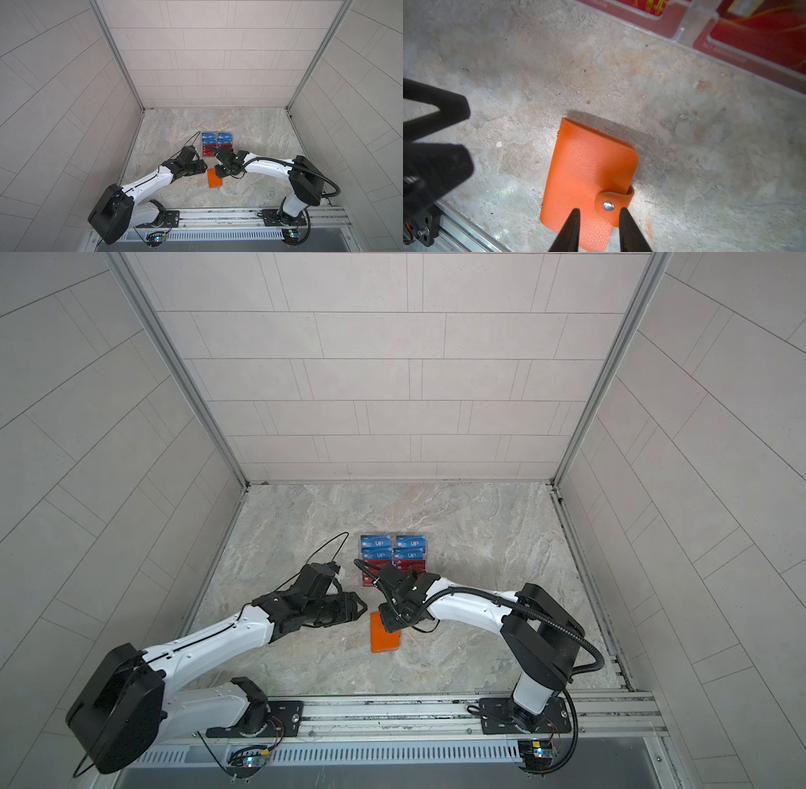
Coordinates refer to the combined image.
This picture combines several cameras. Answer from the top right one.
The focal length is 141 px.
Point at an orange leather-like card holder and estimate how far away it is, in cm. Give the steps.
Position in the image: (590, 170)
Endpoints: (547, 177), (631, 198)
Apparent span = sqrt((631 - 547)^2 + (198 - 177)^2) = 87 px
True span: about 7.8 cm
Depth = focal length * true span / apparent span = 141 * 7.8 / 87 = 12.6 cm
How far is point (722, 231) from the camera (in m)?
0.117
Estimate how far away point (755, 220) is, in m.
0.109
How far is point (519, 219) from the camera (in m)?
0.177
